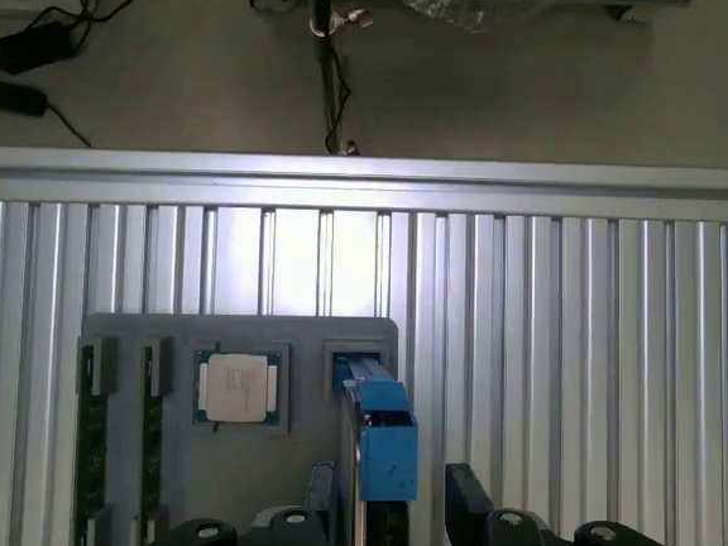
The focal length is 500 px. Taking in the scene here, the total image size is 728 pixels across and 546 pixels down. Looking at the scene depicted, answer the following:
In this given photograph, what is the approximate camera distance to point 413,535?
12.75 inches

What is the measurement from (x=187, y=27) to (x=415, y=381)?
117.4 cm

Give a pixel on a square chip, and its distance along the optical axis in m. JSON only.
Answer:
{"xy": [239, 388], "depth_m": 0.304}

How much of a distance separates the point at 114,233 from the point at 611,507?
1.251 feet

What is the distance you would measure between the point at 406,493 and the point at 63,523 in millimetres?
269

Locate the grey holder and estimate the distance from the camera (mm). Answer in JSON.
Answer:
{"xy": [302, 335], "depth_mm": 323}

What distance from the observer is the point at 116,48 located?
1.17 metres

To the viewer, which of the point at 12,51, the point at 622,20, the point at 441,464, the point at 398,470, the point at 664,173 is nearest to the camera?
the point at 398,470

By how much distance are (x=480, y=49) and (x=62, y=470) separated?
48.64 inches

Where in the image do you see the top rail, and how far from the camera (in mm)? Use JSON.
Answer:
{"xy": [387, 186], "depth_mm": 344}

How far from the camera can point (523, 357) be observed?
338 millimetres

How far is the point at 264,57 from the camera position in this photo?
3.906 feet

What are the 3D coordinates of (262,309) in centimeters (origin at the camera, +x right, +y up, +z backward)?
(-6.8, -2.4, -33.2)

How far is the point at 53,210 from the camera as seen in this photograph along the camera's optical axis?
329 millimetres

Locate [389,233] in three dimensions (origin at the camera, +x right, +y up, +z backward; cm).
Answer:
(1.8, 2.7, -34.1)

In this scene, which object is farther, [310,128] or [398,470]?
[310,128]

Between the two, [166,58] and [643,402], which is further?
[166,58]

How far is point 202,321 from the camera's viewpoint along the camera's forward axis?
0.32 m

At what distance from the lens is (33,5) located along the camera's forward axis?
1.14 meters

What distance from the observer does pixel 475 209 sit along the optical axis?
0.34 metres
